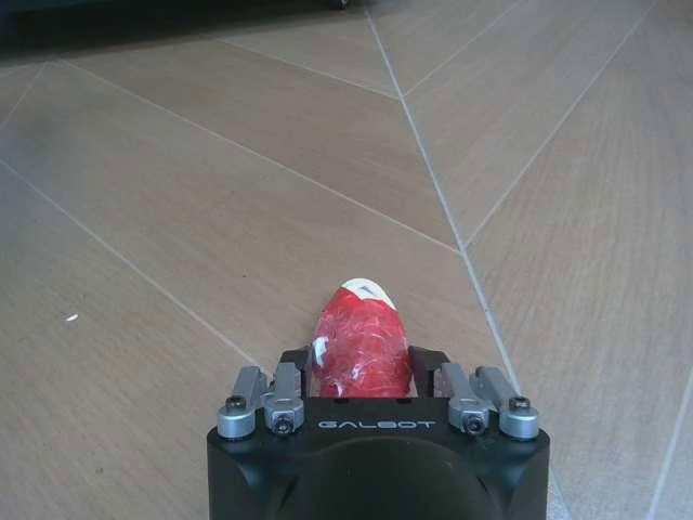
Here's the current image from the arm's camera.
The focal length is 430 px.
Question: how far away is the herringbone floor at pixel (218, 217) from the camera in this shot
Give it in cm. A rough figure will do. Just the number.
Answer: 33

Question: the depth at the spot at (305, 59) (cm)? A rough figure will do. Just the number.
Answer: 48

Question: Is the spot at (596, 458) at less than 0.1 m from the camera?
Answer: no

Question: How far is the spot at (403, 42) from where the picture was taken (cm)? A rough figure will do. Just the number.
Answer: 49

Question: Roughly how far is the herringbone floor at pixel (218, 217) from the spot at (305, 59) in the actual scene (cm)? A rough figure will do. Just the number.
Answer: 26

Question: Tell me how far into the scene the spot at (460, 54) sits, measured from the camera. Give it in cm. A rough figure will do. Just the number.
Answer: 46

